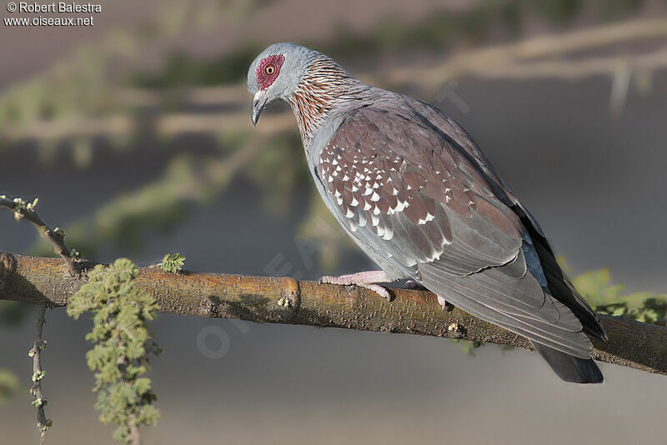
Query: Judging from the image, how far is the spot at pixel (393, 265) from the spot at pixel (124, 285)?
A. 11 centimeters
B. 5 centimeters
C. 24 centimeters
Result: C.
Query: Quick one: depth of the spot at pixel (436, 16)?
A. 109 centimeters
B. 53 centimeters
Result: A.
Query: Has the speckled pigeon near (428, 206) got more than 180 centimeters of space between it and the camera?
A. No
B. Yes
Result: A.
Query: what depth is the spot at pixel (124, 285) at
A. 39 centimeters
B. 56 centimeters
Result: B.
